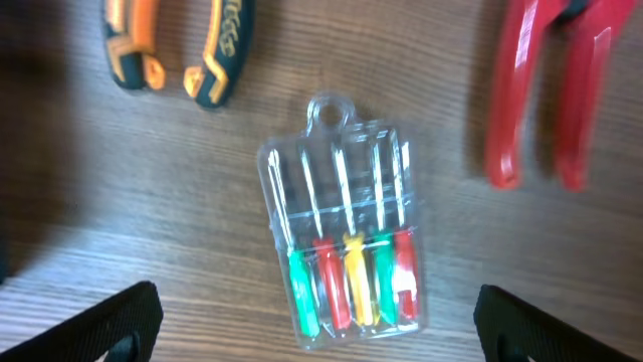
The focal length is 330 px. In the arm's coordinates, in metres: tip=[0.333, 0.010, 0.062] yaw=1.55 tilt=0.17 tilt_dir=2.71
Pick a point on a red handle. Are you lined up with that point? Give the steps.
Red handle: at (332, 270)
Going straight down, the gripper lands at: (309, 206)
Error right in the image ≈ 0.013 m
Error up in the image ≈ -0.037 m
Image right, in the arm's axes = (cos(yaw), sin(yaw)) = (cos(1.55), sin(1.55)) = (0.021, 1.000)
Image up, in the arm's axes = (-sin(yaw), cos(yaw)) = (-1.000, 0.021)
Move = error right × image right + error up × image up = 0.013 × (0.021, 1.000) + (-0.037) × (-1.000, 0.021) = (0.037, 0.012) m
Goal = tip + move = (0.333, 0.010) + (0.037, 0.012) = (0.370, 0.022) m
Distance to move = √(0.037² + 0.012²) = 0.039 m
Lined up (within 0.02 m)? 0.039 ≥ 0.02, so no
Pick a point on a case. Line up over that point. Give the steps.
Case: at (336, 174)
Going straight down, the gripper lands at: (309, 206)
Error right in the image ≈ 0.014 m
Error up in the image ≈ 0.017 m
Image right, in the arm's axes = (cos(yaw), sin(yaw)) = (cos(1.55), sin(1.55)) = (0.021, 1.000)
Image up, in the arm's axes = (-sin(yaw), cos(yaw)) = (-1.000, 0.021)
Move = error right × image right + error up × image up = 0.014 × (0.021, 1.000) + 0.017 × (-1.000, 0.021) = (-0.017, 0.014) m
Goal = tip + move = (0.333, 0.010) + (-0.017, 0.014) = (0.316, 0.024) m
Distance to move = √((-0.017)² + 0.014²) = 0.022 m
Lined up to begin with (within 0.02 m)? 0.022 ≥ 0.02, so no
